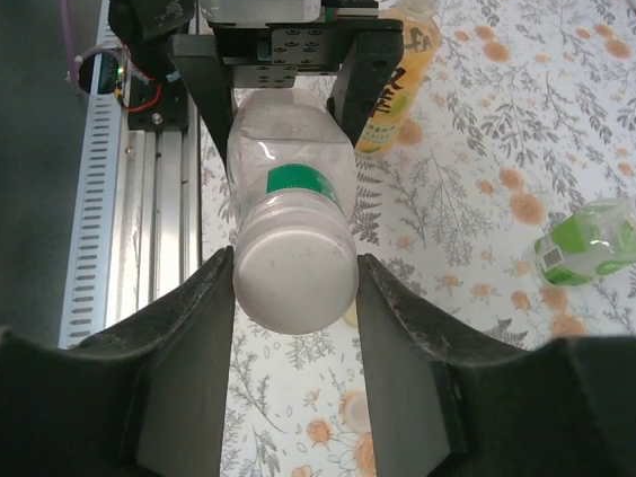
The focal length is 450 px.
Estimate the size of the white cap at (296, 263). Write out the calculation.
Real size: about 4.7 cm
Endpoints: (296, 190), (296, 334)
Size in the image = 334 - 190 = 144 px
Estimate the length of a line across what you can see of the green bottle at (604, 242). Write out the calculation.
Real size: about 6.8 cm
Endpoints: (589, 203), (616, 271)
Size in the image = sqrt((616 - 589)^2 + (271 - 203)^2) = 73 px
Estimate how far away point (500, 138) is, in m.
0.573
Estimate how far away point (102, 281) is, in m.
0.440
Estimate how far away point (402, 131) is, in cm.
56.3
